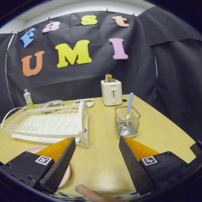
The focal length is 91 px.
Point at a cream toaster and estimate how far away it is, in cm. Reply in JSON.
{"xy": [111, 91], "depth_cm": 54.4}
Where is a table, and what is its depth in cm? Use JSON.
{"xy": [101, 157], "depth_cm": 22.2}
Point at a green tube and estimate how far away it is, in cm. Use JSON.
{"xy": [28, 100], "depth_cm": 55.7}
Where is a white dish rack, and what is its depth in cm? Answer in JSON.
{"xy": [48, 125], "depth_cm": 38.7}
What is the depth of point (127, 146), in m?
0.103
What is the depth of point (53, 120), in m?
0.426
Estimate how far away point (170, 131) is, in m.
0.266
